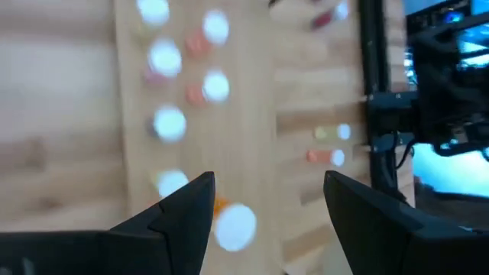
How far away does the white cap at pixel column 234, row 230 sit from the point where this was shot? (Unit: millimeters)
240 mm
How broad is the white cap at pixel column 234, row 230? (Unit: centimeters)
4.4 cm
